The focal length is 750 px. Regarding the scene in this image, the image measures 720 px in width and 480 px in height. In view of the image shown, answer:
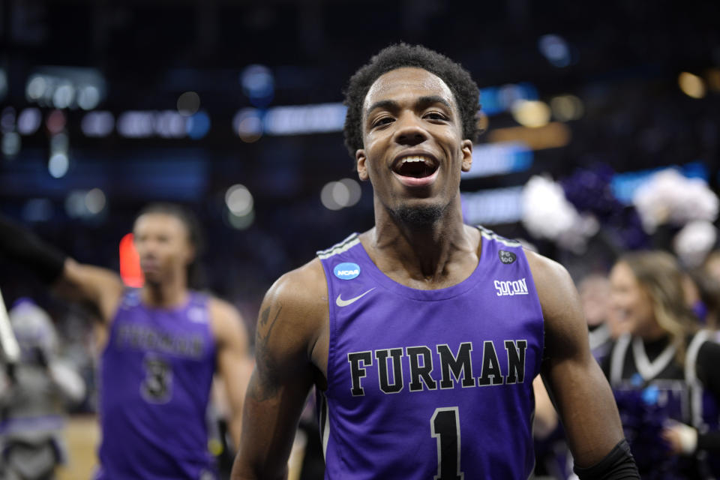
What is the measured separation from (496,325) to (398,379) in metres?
0.29

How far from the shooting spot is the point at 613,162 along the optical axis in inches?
638

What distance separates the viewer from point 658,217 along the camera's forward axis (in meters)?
4.81

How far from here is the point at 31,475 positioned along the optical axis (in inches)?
271

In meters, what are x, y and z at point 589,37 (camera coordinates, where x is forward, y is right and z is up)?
(19.75, 6.07, 5.38)

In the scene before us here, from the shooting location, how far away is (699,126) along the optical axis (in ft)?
47.4

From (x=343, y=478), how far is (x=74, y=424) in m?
17.3

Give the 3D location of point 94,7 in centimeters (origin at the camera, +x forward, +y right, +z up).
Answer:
(2669, -950, 834)

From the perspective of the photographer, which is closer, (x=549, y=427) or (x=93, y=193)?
(x=549, y=427)

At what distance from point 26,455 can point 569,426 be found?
6.40 m

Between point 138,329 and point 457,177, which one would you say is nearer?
point 457,177

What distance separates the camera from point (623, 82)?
1788cm

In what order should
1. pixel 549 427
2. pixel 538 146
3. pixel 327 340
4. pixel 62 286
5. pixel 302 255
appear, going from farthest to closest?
pixel 302 255
pixel 538 146
pixel 62 286
pixel 549 427
pixel 327 340

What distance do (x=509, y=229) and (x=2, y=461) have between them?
16.2 meters

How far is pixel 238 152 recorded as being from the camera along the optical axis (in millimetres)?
26250

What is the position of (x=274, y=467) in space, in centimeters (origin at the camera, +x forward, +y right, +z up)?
(199, -23, -61)

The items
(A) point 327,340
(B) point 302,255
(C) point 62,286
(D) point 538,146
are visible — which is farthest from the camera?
(B) point 302,255

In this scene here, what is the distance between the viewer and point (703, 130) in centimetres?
1420

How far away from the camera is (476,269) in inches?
78.5

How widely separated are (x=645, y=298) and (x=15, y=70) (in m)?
24.3

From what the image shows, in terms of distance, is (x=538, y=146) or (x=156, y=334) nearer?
(x=156, y=334)

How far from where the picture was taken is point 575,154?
715 inches

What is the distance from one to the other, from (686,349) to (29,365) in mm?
6450
